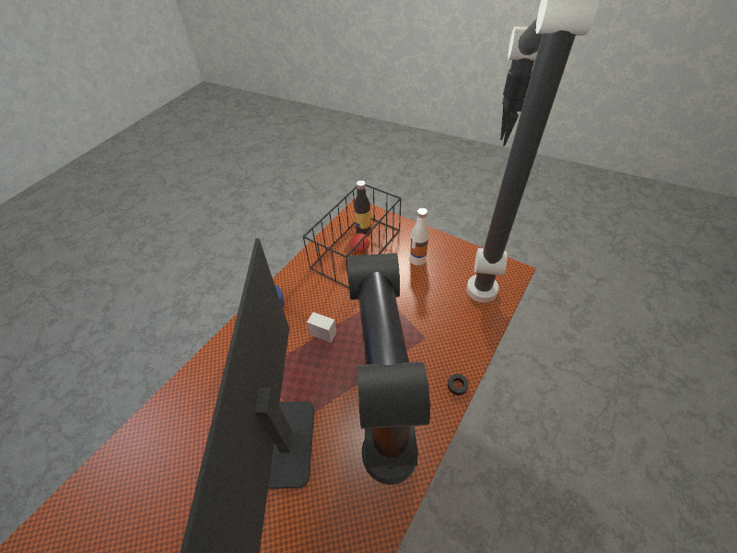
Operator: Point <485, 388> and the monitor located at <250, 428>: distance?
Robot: The vector from point <485, 388> to the monitor located at <250, 428> has a length of 1.42 m.
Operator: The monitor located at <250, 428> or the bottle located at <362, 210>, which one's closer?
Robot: Of the bottle located at <362, 210> and the monitor located at <250, 428>, nearest the camera position is the monitor.
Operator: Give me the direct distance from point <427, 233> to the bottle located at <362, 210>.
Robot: Straight-line distance, point <427, 233> to the bottle located at <362, 210>: 0.27 m.
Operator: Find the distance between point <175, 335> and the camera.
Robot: Point <175, 335> sits 2.20 m from the camera.
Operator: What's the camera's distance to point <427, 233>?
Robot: Seen from the camera, point <427, 233> lies at a depth of 1.35 m.
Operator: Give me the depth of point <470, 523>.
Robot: The range from the camera to point <470, 523> is 1.58 m.
